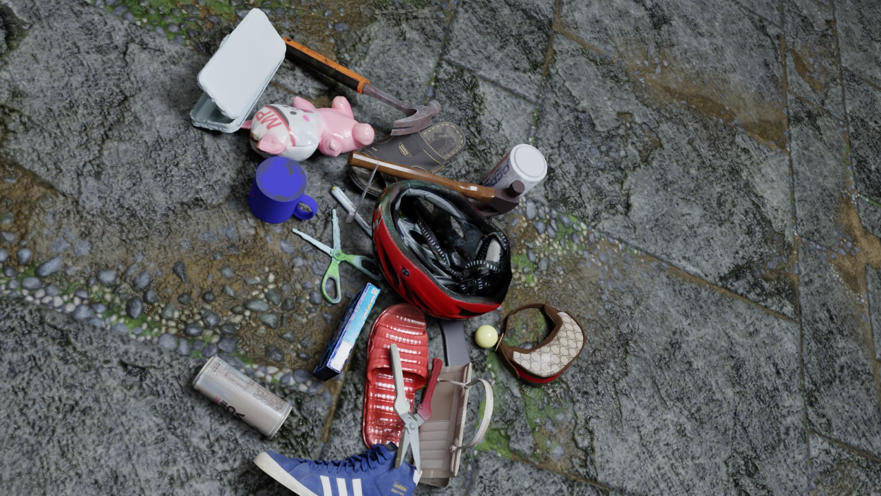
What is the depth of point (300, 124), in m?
1.040
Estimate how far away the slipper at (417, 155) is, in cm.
116.5
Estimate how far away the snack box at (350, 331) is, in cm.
98.2
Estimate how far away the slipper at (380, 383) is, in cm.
100.4
